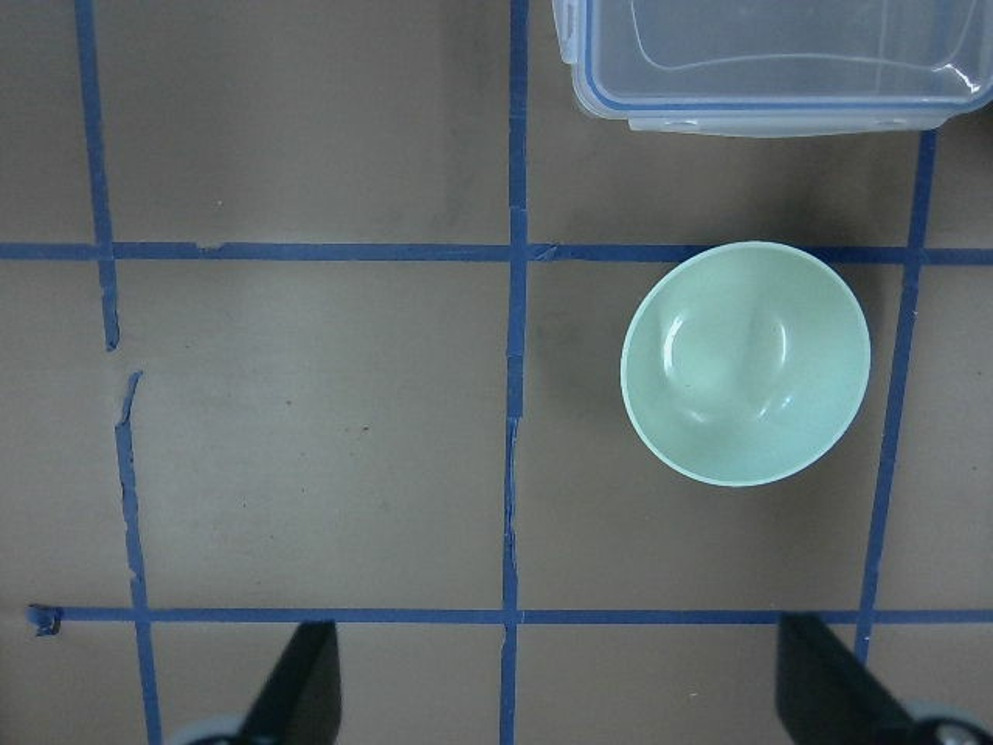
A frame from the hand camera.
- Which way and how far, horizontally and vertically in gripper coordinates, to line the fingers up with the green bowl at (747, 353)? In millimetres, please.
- right by 138 millimetres, up by 38 millimetres
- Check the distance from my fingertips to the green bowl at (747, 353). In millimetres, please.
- 322 millimetres
